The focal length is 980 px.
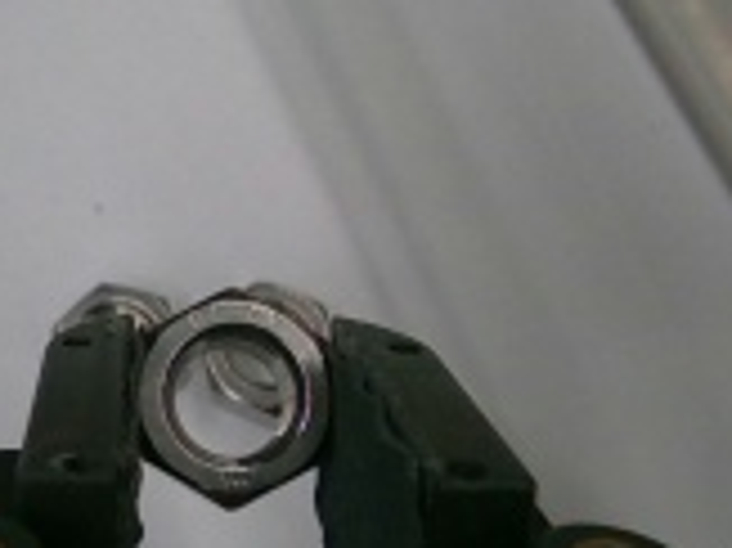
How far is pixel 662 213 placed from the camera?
0.607 feet

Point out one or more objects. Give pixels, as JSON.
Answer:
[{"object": "hex nut", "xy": [231, 397]}]

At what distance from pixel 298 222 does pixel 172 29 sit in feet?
0.156

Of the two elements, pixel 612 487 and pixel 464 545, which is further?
pixel 612 487

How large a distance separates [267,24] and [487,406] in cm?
8.3

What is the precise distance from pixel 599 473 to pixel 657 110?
67 millimetres

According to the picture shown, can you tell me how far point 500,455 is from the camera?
0.261 ft

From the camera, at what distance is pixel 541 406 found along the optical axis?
0.563ft

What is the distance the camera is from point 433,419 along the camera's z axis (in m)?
0.084

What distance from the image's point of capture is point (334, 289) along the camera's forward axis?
17.6 cm

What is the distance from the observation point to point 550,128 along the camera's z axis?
0.189 metres

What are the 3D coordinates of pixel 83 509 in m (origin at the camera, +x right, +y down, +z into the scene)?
(-0.021, 0.018, 0.071)

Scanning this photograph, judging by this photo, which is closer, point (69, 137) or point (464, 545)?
point (464, 545)

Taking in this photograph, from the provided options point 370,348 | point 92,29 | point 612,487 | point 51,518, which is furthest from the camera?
point 92,29

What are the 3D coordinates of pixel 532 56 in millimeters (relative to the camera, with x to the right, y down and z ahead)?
(29, -40, 194)

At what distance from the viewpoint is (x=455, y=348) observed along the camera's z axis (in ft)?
0.570

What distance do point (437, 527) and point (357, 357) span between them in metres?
0.026

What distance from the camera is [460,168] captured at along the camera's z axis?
185 mm
